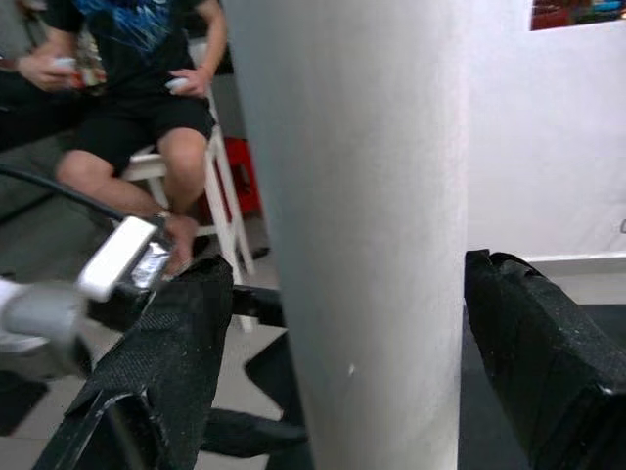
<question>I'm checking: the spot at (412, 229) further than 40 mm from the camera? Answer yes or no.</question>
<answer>Yes</answer>
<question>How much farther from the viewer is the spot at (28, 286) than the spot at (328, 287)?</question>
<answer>165 mm</answer>
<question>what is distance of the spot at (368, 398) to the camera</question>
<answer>71 mm</answer>
